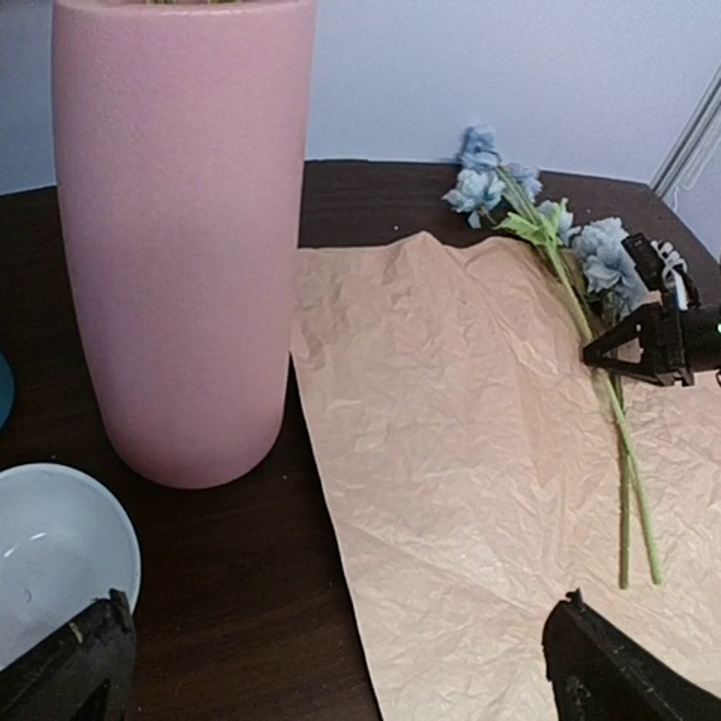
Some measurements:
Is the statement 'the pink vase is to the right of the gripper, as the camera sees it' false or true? false
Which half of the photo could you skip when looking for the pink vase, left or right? right
